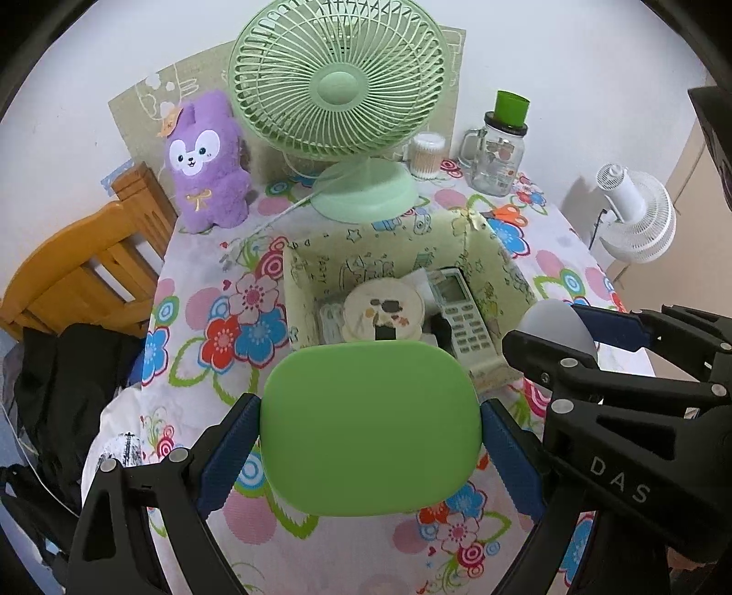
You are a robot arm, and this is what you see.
[INFO] which nearer the spot at pixel (400, 380) vs the spot at pixel (306, 197): spot at pixel (400, 380)
[INFO] farther from viewpoint the spot at pixel (281, 467) vs the spot at pixel (549, 182): spot at pixel (549, 182)
[INFO] lens-to-spot at pixel (465, 149) distance (inches): 15.9
[INFO] point-to-point distance the spot at pixel (306, 197)–the spot at pixel (478, 536) (inches): 19.4
[INFO] nearer of the spot at pixel (277, 214) and the spot at pixel (478, 536): spot at pixel (478, 536)
[INFO] distance between the spot at pixel (465, 149) and the spot at pixel (549, 182) (inches): 15.0
[INFO] 3D distance between the spot at pixel (281, 467) and the spot at pixel (277, 214) (inches): 15.8
